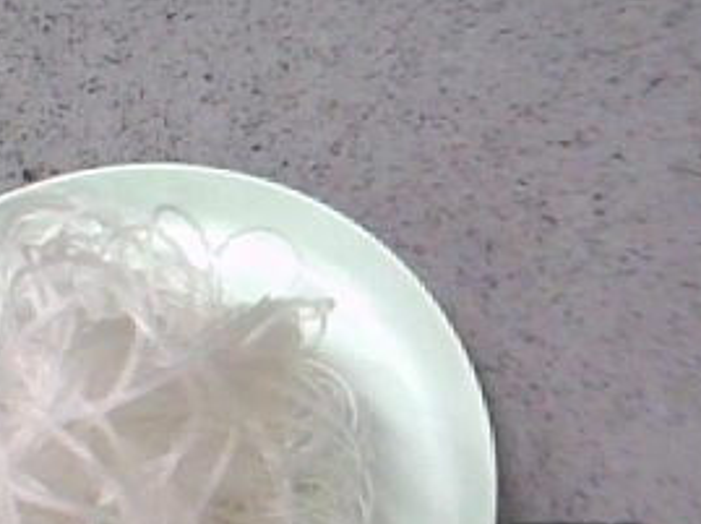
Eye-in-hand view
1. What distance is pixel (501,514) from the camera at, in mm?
Approx. 345 mm.
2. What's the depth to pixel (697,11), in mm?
Approx. 431 mm.
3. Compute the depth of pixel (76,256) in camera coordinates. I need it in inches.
Approx. 14.3 in.
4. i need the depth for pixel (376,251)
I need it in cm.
Approx. 35.6 cm.
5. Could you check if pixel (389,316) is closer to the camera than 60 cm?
Yes.
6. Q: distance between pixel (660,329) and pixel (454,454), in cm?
Approx. 7.9 cm.
